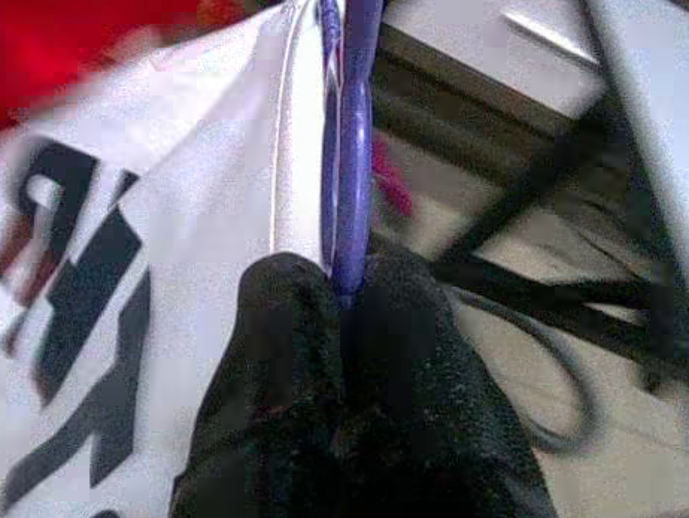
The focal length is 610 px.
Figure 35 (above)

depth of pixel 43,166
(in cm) 29 centimetres
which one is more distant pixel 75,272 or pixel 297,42 pixel 75,272
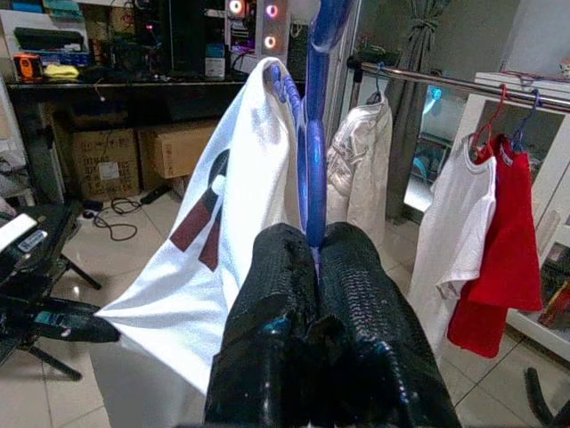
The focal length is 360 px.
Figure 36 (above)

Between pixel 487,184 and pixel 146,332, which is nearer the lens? pixel 146,332
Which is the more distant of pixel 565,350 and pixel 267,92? pixel 565,350
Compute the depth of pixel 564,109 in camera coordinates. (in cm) 54 centimetres
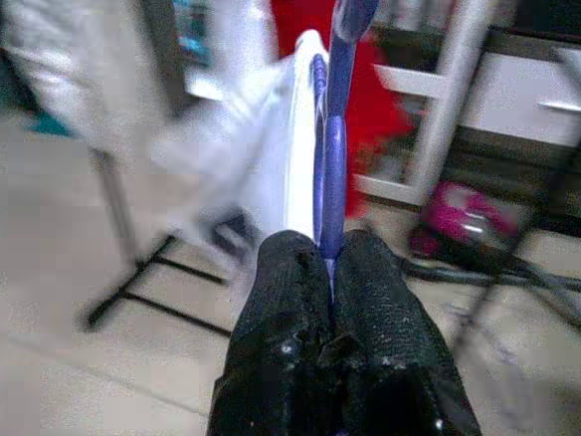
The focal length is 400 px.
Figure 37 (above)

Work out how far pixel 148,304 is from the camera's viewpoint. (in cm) 93 centimetres
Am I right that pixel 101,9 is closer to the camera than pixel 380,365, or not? no
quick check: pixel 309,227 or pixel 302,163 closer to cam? pixel 309,227
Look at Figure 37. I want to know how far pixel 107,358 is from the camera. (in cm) 84 centimetres
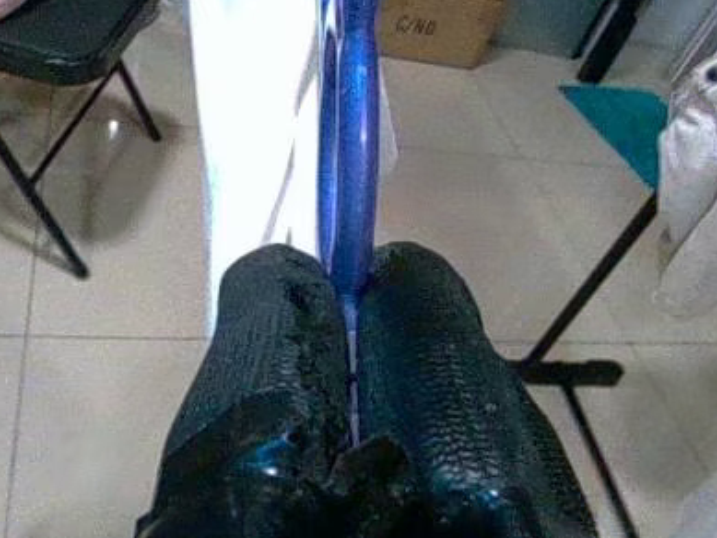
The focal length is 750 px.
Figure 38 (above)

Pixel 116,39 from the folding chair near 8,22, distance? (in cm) 14 centimetres
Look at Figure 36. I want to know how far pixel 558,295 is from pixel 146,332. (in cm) 126 centimetres
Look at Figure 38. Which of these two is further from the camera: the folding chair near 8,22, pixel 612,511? pixel 612,511
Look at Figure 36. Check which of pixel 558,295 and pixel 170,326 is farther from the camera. pixel 558,295
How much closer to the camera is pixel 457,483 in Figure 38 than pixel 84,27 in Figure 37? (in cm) 46 centimetres
